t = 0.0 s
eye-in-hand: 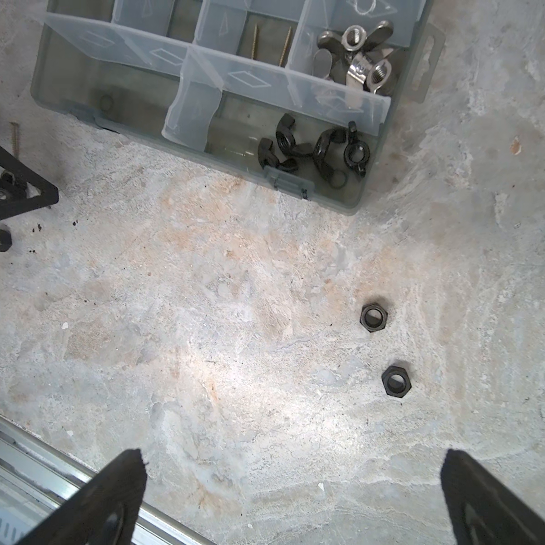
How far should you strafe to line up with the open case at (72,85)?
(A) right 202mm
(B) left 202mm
(B) left 202mm

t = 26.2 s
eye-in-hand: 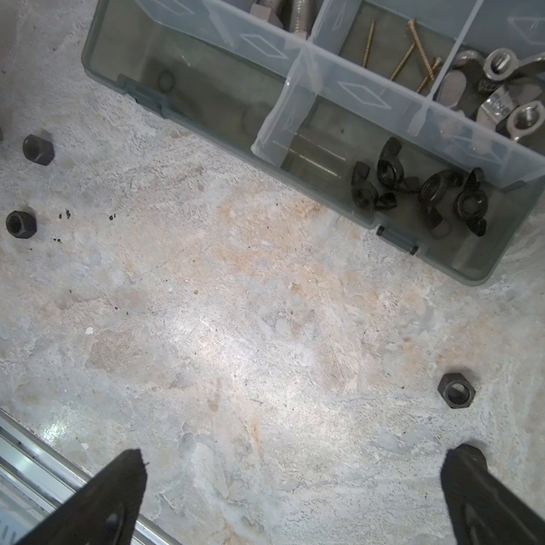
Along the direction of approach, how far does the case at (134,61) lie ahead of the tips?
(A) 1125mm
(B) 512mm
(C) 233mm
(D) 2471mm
(C) 233mm

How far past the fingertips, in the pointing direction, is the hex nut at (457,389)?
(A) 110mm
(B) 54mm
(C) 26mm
(A) 110mm

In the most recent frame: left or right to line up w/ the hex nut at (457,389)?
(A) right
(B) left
(A) right

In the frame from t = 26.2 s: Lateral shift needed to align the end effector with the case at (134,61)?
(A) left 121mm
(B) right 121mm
(A) left 121mm

